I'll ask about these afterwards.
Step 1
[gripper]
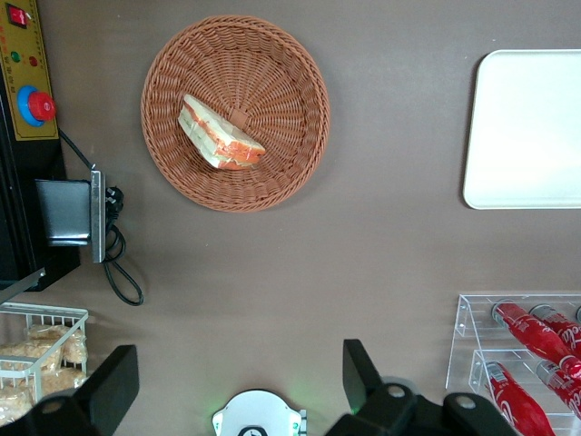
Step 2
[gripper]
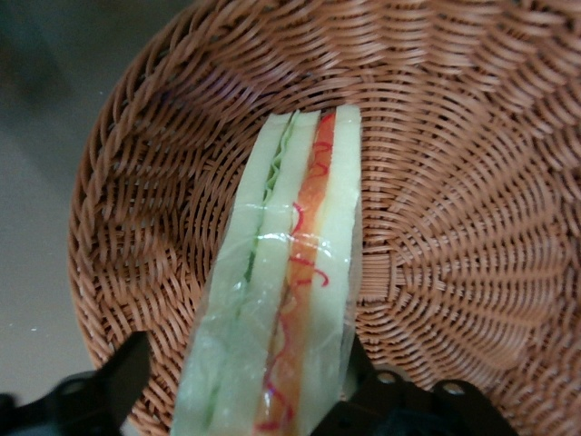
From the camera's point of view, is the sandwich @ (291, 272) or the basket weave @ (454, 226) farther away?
The basket weave.
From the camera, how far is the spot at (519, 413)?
7.8 in.
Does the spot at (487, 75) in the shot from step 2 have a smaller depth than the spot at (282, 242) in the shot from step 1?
Yes.
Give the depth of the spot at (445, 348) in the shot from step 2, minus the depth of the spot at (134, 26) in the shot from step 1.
-13.9 in.
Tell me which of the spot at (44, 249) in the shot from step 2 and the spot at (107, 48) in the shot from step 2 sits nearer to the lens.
The spot at (107, 48) in the shot from step 2.
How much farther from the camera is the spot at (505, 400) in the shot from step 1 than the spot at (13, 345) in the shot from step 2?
13.3 in.
